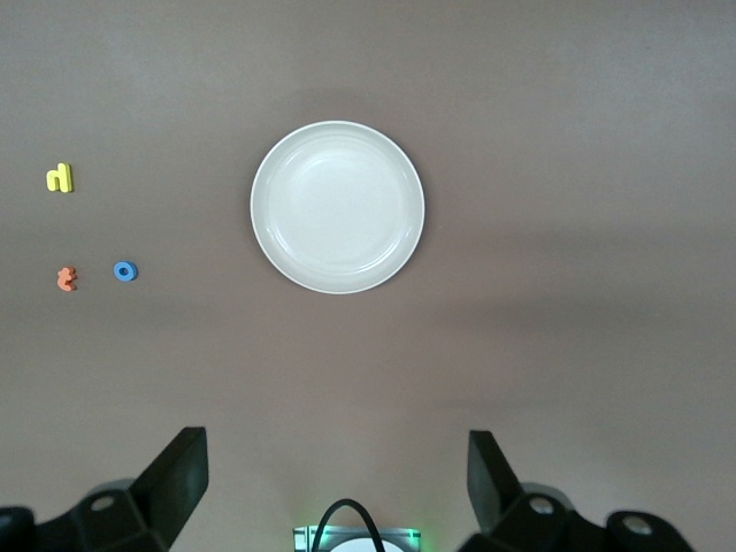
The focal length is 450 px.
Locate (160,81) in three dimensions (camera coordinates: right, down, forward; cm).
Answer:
(-23.4, -21.9, 49.1)

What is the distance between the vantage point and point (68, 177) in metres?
0.52

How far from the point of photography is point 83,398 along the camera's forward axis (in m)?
0.62

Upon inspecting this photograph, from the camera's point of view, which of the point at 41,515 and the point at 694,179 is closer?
the point at 694,179

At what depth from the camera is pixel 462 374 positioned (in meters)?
0.60

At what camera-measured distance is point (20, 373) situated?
0.61 metres

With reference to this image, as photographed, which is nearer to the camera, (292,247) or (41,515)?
(292,247)

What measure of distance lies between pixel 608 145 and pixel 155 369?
637mm

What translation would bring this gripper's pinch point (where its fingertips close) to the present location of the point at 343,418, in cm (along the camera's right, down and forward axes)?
(-2.8, 13.6, 45.7)

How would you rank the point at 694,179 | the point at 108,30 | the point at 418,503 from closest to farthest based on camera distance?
the point at 108,30
the point at 694,179
the point at 418,503

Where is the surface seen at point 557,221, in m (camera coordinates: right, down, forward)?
(0.224, -0.068, 0.533)

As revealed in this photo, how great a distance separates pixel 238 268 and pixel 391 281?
192mm

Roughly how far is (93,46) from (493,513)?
1.925 feet

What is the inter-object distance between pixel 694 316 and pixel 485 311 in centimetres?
26.9

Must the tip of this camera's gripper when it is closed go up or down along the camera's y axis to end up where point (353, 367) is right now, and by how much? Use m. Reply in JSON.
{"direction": "down", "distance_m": 0.060}

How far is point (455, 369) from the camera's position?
59.5 cm

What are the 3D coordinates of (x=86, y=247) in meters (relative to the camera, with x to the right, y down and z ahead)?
(-0.355, -0.038, 0.551)

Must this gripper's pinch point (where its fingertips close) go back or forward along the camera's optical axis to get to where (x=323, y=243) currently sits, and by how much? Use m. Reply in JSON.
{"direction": "forward", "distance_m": 0.379}

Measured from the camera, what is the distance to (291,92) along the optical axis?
1.619 feet

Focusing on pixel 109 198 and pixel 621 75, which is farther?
pixel 109 198

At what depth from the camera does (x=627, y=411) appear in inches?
24.03

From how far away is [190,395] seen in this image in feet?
2.01

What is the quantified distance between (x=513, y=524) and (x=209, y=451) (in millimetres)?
636

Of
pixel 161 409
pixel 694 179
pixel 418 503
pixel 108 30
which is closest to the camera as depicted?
pixel 108 30

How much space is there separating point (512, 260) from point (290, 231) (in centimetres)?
27.4

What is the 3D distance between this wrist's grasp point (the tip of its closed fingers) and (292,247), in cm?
39.9

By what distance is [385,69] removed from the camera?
0.48 m
